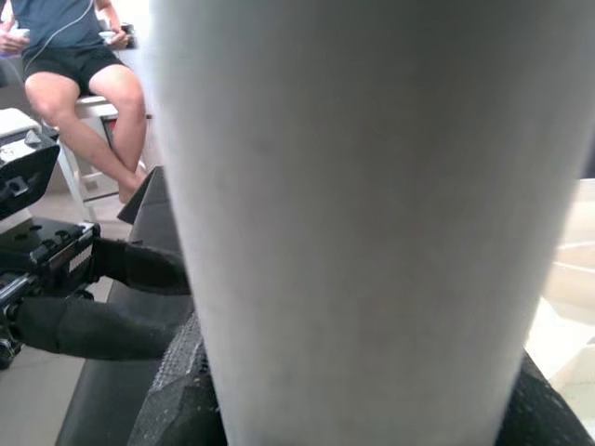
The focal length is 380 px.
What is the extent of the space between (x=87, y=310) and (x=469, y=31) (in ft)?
0.63

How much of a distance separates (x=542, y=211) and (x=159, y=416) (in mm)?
63

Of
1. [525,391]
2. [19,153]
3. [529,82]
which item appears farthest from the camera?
[19,153]

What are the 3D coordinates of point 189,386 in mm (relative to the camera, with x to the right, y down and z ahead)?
(-18, 27, 61)

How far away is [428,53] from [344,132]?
0.040 feet

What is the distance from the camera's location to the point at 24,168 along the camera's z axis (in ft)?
0.56

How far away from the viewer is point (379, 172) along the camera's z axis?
0.149 ft

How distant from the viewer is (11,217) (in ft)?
0.60

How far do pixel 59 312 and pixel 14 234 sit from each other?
0.150 ft

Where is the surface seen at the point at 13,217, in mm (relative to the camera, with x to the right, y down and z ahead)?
(-139, -1, 183)

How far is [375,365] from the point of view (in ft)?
0.18

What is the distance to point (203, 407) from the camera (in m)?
0.06

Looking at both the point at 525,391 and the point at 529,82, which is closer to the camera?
the point at 529,82

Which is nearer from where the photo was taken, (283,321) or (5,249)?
(283,321)

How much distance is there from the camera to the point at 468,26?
4.0 cm

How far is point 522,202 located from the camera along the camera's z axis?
0.159ft

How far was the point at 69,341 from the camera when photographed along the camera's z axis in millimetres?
170
